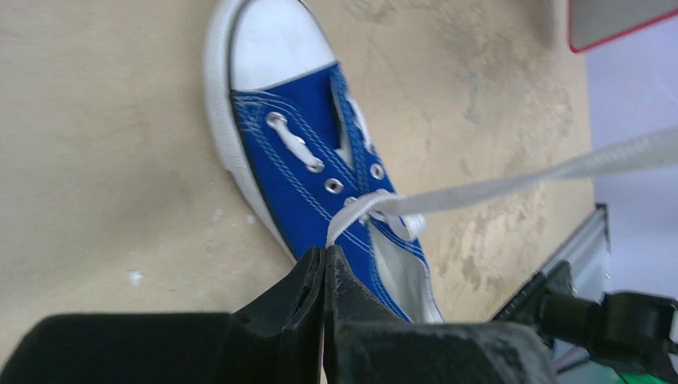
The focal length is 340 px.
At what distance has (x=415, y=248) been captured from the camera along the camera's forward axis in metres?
0.234

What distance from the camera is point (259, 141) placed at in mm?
191

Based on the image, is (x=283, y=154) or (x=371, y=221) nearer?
(x=283, y=154)

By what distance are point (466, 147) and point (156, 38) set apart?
0.979ft

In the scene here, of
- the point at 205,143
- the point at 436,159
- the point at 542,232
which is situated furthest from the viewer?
the point at 542,232

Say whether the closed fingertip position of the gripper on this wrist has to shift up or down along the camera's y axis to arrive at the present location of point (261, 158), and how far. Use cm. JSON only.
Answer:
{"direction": "up", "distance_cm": 4.6}

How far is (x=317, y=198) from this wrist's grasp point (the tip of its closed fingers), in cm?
6.7

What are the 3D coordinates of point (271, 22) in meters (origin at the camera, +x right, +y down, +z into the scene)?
(-0.039, -0.092, 0.181)

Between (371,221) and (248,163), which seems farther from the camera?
(371,221)

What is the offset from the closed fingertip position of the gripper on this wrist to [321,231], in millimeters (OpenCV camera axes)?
(-6, -2, 67)

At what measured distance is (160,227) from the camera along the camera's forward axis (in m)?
0.191

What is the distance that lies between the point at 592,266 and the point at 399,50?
0.570 m

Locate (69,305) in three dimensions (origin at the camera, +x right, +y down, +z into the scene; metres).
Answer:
(-0.136, 0.054, 0.168)

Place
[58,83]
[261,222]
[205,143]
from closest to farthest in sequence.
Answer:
[58,83] → [205,143] → [261,222]

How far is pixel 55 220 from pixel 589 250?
0.733 m

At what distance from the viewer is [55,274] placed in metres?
0.164

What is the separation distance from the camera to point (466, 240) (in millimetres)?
377

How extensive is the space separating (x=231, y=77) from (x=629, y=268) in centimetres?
78.5

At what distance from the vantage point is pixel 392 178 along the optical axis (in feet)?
0.992

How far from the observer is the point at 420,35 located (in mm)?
314

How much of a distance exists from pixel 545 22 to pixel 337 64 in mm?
416

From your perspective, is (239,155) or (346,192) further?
(346,192)

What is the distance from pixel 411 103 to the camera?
0.312 metres

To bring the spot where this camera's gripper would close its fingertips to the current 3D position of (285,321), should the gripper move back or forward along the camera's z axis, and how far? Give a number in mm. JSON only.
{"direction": "back", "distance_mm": 77}

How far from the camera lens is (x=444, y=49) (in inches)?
13.28

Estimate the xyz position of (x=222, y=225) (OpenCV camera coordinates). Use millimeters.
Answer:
(-75, 18, 212)

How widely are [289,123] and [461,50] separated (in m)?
0.248
